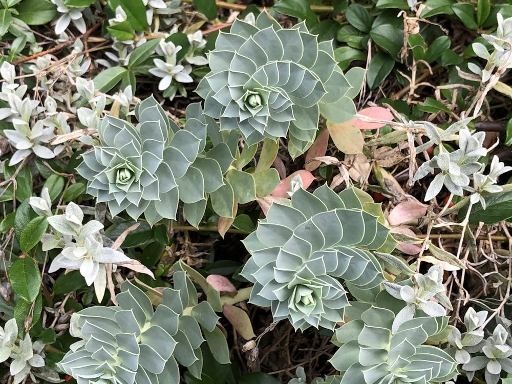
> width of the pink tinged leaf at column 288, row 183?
1.0 cm
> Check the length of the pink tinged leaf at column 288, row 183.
2.2 cm
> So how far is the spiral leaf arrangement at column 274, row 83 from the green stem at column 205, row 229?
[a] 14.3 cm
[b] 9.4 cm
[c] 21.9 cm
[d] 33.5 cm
b
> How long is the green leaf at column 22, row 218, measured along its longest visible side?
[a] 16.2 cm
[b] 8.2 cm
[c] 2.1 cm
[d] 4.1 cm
c
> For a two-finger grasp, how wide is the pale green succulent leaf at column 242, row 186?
1.1 cm
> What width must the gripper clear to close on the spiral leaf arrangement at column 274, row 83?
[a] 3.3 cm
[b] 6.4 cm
b
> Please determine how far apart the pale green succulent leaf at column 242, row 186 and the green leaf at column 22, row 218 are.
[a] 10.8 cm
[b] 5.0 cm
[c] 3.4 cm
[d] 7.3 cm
a
